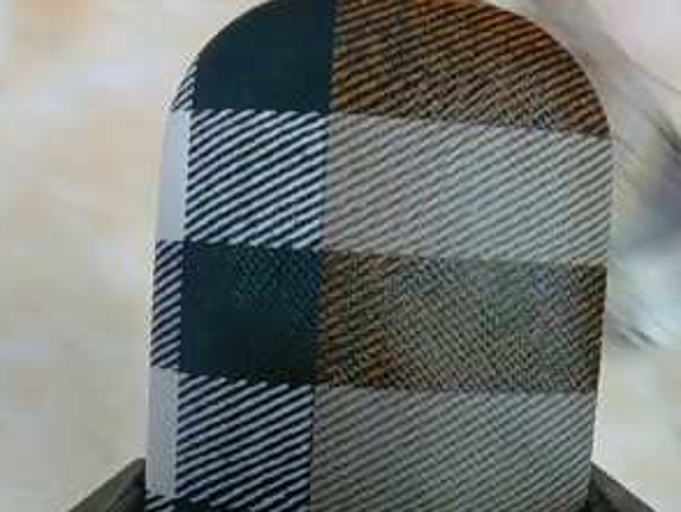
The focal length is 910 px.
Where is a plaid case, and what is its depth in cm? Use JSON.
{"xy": [390, 165], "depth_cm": 10.7}
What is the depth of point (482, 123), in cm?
10.9
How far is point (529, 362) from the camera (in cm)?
11.3
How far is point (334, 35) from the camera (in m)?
0.109
